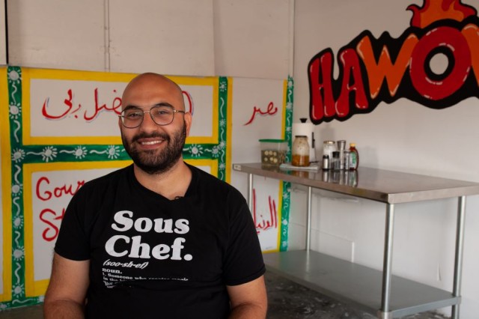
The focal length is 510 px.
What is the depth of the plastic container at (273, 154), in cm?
330.7
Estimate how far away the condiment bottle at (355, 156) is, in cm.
300.2
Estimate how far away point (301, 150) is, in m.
3.08
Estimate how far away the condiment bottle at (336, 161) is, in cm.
298.2
